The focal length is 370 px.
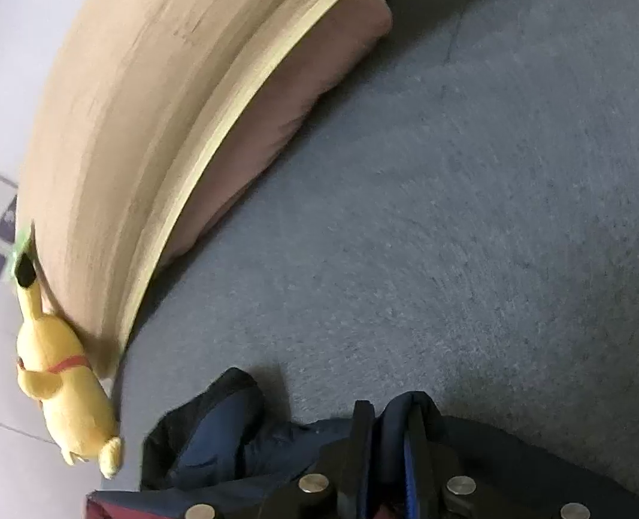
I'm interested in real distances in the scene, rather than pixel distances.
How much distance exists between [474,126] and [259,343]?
236 millimetres

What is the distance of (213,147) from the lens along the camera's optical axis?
388mm

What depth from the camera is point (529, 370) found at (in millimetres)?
135

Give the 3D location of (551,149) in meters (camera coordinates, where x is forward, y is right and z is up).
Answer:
(0.176, 0.129, 0.069)

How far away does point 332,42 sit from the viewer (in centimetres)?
37.0

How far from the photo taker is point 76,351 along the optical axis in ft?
1.85

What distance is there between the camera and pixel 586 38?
189mm

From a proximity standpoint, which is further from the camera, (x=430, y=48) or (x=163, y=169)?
(x=163, y=169)

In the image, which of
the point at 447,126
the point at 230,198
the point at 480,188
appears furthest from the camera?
the point at 230,198

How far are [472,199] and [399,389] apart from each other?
0.12 metres

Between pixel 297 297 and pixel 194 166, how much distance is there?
0.23 meters

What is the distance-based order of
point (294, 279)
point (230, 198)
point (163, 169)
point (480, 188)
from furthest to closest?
point (230, 198)
point (163, 169)
point (294, 279)
point (480, 188)

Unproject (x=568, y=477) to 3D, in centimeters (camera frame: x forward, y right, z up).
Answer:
(8.7, 8.3, -7.3)

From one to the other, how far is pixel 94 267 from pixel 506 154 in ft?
1.81

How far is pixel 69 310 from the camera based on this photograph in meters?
0.57

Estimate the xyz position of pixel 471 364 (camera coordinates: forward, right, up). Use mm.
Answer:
(158, 71, -49)

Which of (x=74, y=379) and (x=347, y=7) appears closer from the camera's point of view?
(x=347, y=7)

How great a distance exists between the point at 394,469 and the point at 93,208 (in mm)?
488

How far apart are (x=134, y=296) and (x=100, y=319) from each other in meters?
0.11

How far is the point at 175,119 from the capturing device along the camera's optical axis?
35.8cm

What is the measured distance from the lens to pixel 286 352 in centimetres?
26.7

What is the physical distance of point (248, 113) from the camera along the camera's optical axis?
0.40 metres

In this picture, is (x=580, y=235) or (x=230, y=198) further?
(x=230, y=198)
